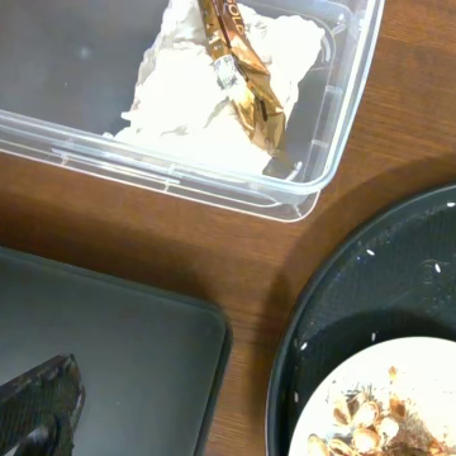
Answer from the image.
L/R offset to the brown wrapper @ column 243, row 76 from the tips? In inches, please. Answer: About 1.2 in left.
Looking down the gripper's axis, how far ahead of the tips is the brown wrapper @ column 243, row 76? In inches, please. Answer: Looks like 9.6 in.
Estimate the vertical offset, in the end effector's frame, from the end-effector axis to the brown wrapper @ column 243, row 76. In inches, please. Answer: Go 1.6 in up.
